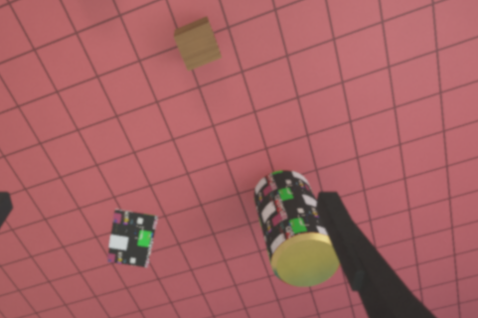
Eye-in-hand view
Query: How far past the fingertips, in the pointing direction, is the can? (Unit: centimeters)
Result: About 19.2 cm.
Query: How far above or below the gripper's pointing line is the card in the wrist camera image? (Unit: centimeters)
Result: 26.7 cm down.
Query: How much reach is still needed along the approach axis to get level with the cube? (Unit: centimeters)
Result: About 26.9 cm.
